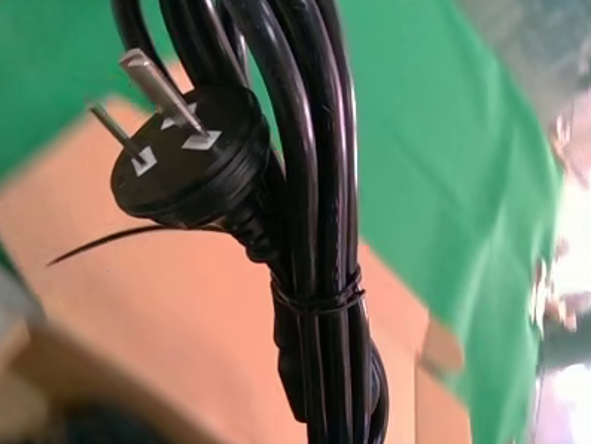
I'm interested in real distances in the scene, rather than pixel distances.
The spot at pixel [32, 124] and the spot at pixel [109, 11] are 10 cm apart.
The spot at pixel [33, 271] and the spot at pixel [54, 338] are 3 cm apart.
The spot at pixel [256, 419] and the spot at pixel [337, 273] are 18 cm apart.
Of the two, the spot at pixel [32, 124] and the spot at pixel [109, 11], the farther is the spot at pixel [109, 11].
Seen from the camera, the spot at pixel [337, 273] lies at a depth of 11 cm.
